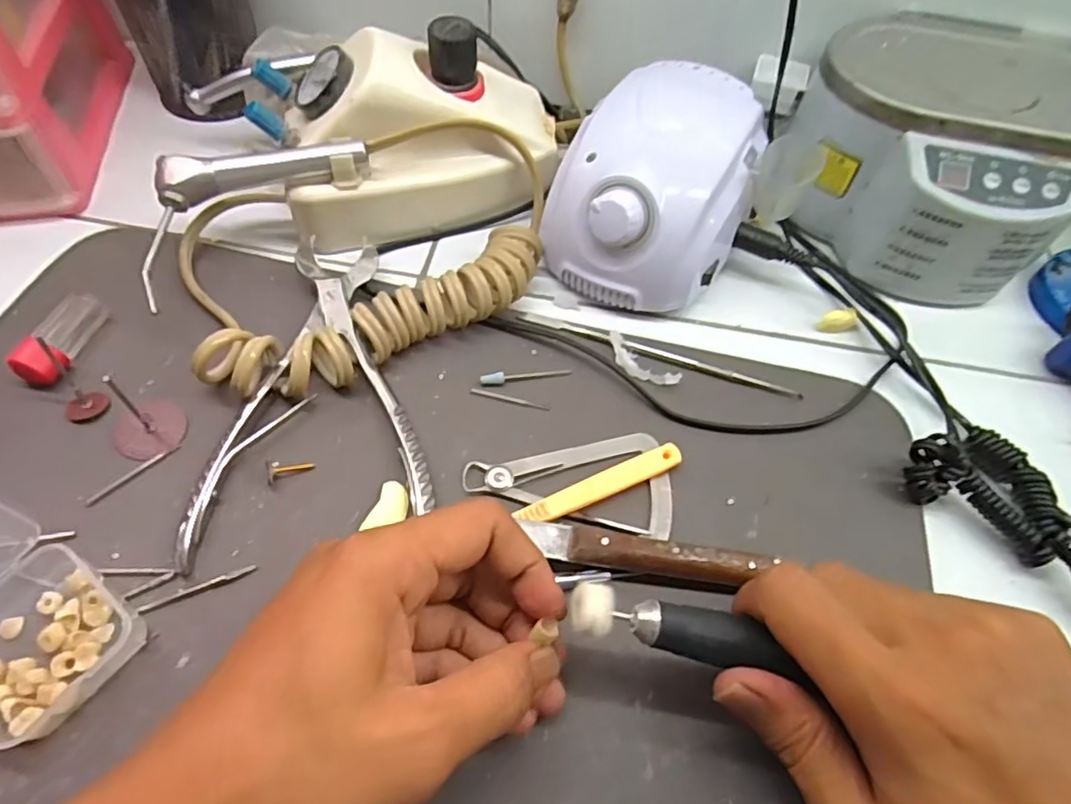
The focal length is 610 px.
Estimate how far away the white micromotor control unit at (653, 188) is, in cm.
35.8
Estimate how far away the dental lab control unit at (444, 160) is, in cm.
36.7
